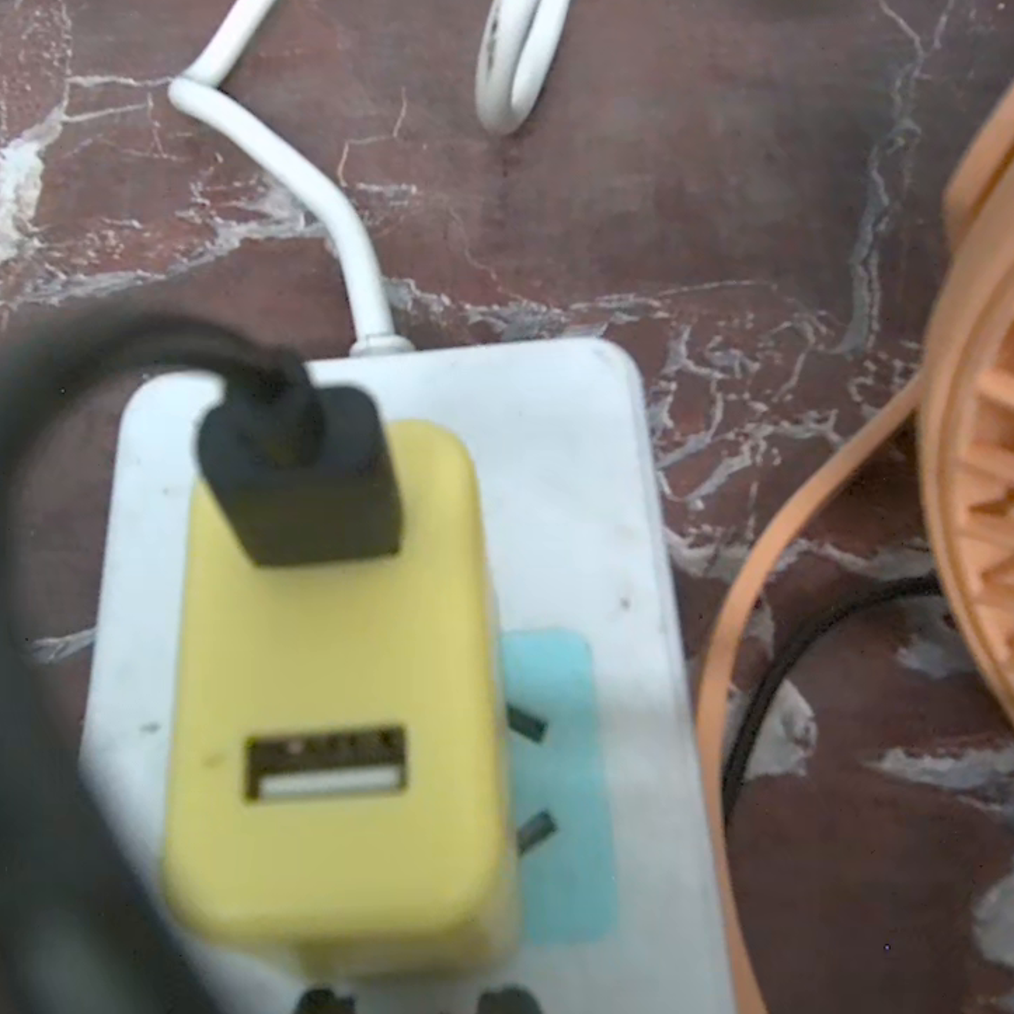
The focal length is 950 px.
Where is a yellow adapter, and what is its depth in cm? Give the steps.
Pixel: (337, 801)
Edges: (176, 712), (499, 691)
Size in pixels = sqrt((499 - 176)^2 + (712 - 691)^2) = 324 px
Real size ≈ 2.5 cm
Distance = focal length * real size / size in pixels = 950 * 2.5 / 324 = 7.3 cm
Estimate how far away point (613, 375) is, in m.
0.14
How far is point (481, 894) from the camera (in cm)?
6.7
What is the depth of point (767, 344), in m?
0.18
